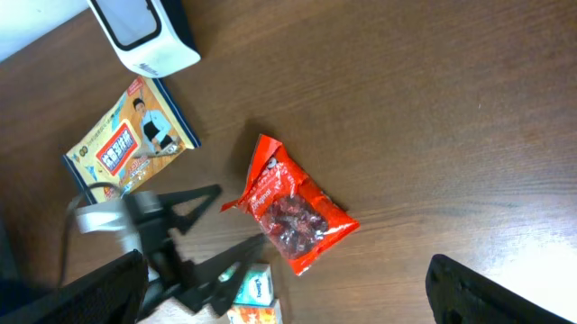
Estimate the camera's range to pixel (x=535, y=206). Report lengths in cm.
=> In camera coordinates, pixel (x=535, y=206) has a depth of 30.8 cm.
camera to pixel (x=187, y=133) distance pls
Report lengths in cm.
=> In camera coordinates, pixel (x=187, y=133) has a depth of 40.6 cm.
Check which of pixel (x=187, y=109) and pixel (x=428, y=78) is farther from the camera.
=> As for pixel (x=187, y=109) and pixel (x=428, y=78), the farther away is pixel (x=187, y=109).
what is distance of pixel (x=416, y=116) to the camera
Report lengths in cm.
=> The estimated depth of pixel (x=416, y=116) from the camera is 33.1 cm.
What distance separates pixel (x=421, y=114) from the camera, in cm?
=> Pixel (x=421, y=114) has a depth from the camera of 32.9 cm.
Along the viewing direction, how far away is pixel (x=64, y=221), in cm?
=> From the viewpoint of this photo, pixel (x=64, y=221) is 53.2 cm away.
